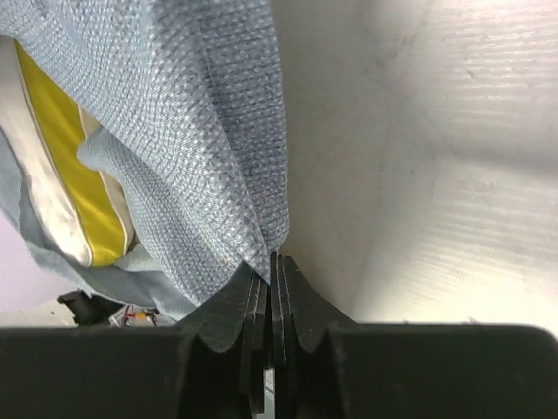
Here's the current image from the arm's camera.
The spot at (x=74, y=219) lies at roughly 37.9 cm from the camera.
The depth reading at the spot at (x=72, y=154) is 34.6 cm.
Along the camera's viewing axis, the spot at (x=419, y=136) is 15.3 cm out.
